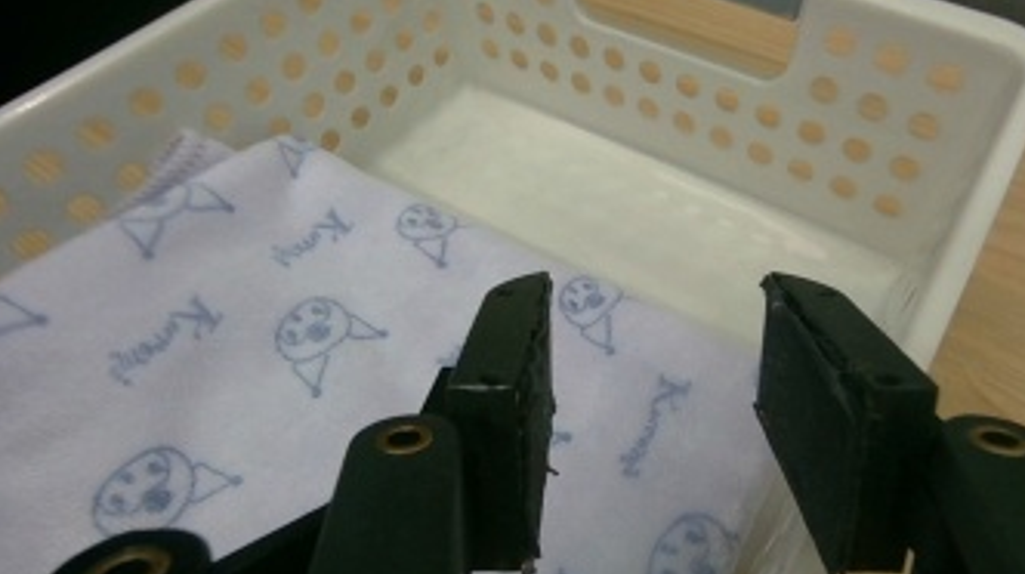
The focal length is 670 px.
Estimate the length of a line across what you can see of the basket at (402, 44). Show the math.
Real size ≈ 23.1 cm
Opposite edges: (29, 94), (1018, 160)
Apparent size = √((1018 − 29)² + (160 − 94)²) = 991 px
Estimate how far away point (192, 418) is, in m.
0.159
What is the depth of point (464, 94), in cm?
28.3
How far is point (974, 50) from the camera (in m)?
0.166
